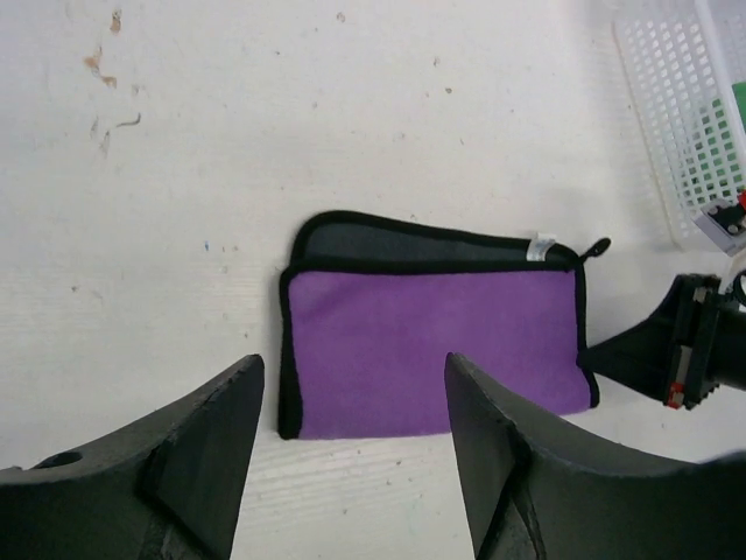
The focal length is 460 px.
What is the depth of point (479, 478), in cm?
10.4
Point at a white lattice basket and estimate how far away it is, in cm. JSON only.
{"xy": [682, 47], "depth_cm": 45.6}
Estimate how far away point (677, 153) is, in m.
0.470
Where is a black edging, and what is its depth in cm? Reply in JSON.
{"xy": [291, 399], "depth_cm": 30.2}
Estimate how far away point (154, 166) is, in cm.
28.7
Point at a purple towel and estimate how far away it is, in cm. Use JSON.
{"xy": [374, 335], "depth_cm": 33.5}
